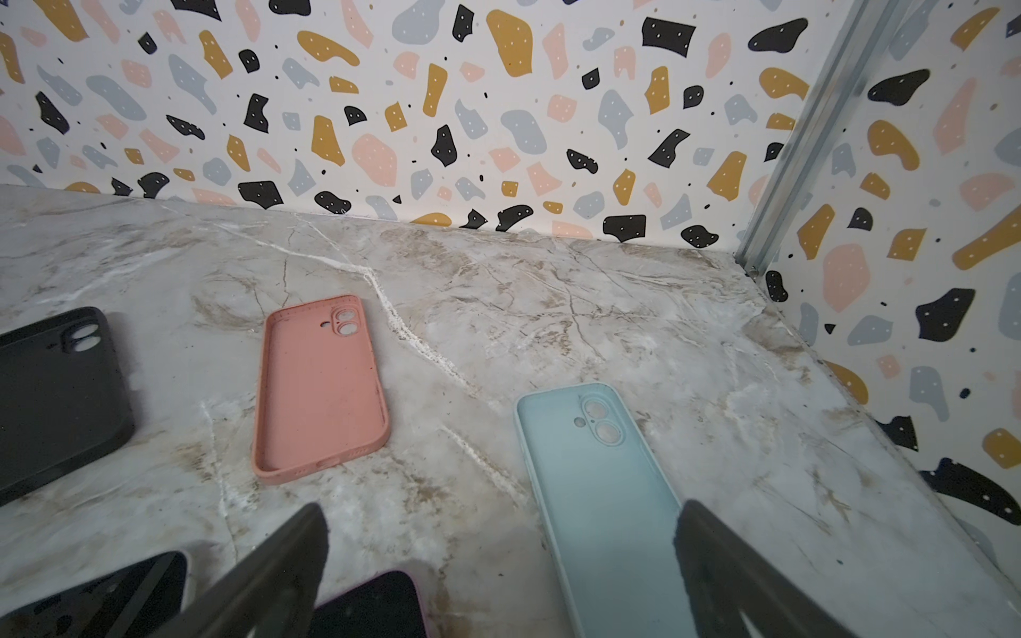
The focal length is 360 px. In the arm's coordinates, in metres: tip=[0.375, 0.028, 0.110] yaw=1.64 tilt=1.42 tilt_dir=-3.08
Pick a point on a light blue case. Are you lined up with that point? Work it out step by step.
Light blue case: at (604, 495)
Spot straight below the gripper: below the image
Error right in the image ≈ 0.061 m
Error up in the image ≈ 0.058 m
Image right, in the arm's axes = (cos(yaw), sin(yaw)) = (cos(1.64), sin(1.64)) = (-0.069, 0.998)
Image up, in the arm's axes = (-sin(yaw), cos(yaw)) = (-0.998, -0.069)
Move = error right × image right + error up × image up = 0.061 × (-0.069, 0.998) + 0.058 × (-0.998, -0.069) = (-0.062, 0.057) m
Target = tip + move = (0.375, 0.028) + (-0.062, 0.057) = (0.313, 0.085) m
Distance to move = √((-0.062)² + 0.057²) = 0.084 m
Lined up (within 0.02 m)? 0.084 ≥ 0.02, so no
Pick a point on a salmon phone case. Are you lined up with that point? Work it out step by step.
Salmon phone case: at (320, 406)
Spot straight below the gripper: below the image
Error right in the image ≈ -0.111 m
Error up in the image ≈ 0.111 m
Image right, in the arm's axes = (cos(yaw), sin(yaw)) = (cos(1.64), sin(1.64)) = (-0.069, 0.998)
Image up, in the arm's axes = (-sin(yaw), cos(yaw)) = (-0.998, -0.069)
Move = error right × image right + error up × image up = -0.111 × (-0.069, 0.998) + 0.111 × (-0.998, -0.069) = (-0.103, -0.118) m
Target = tip + move = (0.375, 0.028) + (-0.103, -0.118) = (0.272, -0.090) m
Distance to move = √((-0.103)² + (-0.118)²) = 0.157 m
Lined up (within 0.02 m)? 0.157 ≥ 0.02, so no
